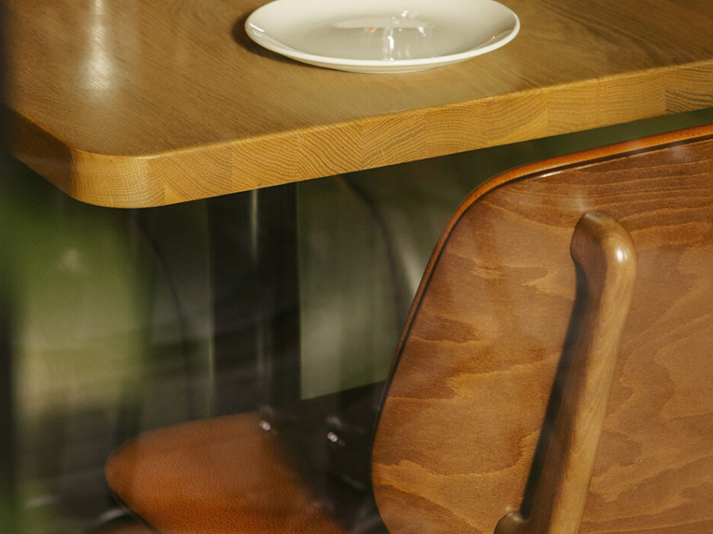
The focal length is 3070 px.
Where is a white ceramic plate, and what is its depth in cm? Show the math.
Position in the image: (383, 27)
Endpoints: (248, 27), (519, 27)
Size in pixels = 519 - 248 = 271 px
Real size ≈ 21.1 cm
Distance from the camera = focal length × real size / size in pixels = 3070 × 21.1 / 271 = 239.0 cm
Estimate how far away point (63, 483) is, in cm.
233.4
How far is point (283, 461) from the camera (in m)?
2.256
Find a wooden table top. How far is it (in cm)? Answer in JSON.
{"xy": [283, 120], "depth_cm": 219.2}
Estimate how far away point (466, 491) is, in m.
1.992
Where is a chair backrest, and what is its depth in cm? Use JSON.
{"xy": [687, 337], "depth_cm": 199.8}
